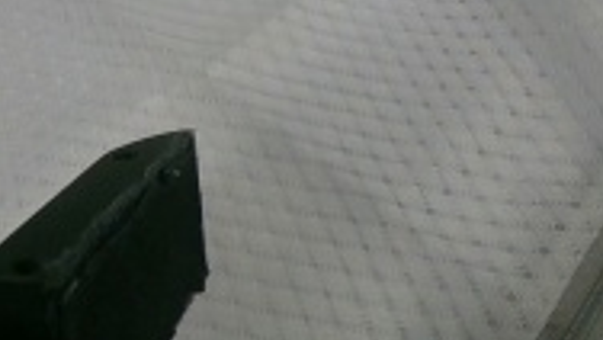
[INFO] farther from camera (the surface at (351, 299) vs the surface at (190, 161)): the surface at (351, 299)
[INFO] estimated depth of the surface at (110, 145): 19 centimeters
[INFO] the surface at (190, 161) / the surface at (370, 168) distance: 9 centimeters
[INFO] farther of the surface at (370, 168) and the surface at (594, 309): the surface at (370, 168)
